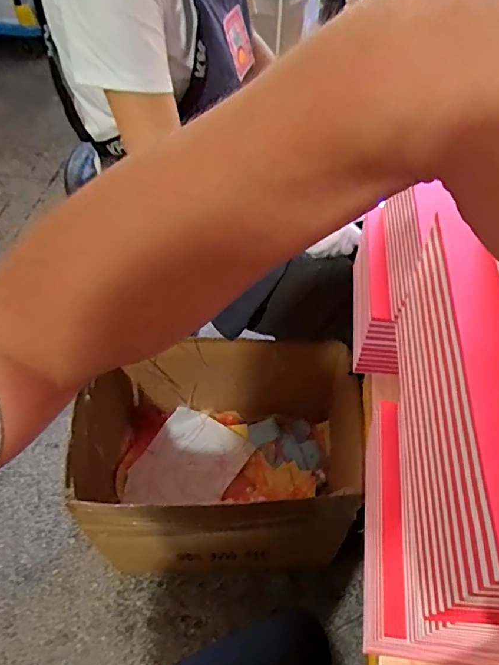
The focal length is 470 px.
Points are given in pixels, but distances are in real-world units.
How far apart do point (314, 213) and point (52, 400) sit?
0.176 meters

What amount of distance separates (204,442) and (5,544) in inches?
21.87

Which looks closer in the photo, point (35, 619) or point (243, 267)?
point (243, 267)

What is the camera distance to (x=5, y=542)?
1.180 m

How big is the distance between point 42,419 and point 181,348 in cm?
82.7

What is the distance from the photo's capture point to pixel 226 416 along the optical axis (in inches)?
49.50

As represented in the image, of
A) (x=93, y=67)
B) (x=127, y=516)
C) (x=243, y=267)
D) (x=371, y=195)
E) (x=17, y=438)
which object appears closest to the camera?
(x=371, y=195)

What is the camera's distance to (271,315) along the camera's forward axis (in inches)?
38.29

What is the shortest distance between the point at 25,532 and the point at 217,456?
0.520 m

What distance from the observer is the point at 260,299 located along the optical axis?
2.802 ft

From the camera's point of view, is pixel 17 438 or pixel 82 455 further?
pixel 82 455

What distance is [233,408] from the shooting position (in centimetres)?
125.0

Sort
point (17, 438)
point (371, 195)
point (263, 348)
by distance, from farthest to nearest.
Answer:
point (263, 348) > point (17, 438) > point (371, 195)

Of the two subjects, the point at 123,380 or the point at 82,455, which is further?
the point at 123,380

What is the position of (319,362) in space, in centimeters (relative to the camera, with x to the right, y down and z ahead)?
(16.1, 7.0, 107.0)

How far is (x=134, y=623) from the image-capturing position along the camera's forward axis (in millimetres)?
1064

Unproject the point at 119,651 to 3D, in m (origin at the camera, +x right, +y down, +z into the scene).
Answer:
(-0.299, 0.732, 1.028)

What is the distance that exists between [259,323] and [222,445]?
15.60 inches

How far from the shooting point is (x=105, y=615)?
1073mm

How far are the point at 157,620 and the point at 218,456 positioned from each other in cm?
41.0

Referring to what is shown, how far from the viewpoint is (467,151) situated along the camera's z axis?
0.369 ft

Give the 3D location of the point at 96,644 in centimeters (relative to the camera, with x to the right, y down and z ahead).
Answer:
(-35.3, 71.7, 103.7)

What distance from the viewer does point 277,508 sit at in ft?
2.810
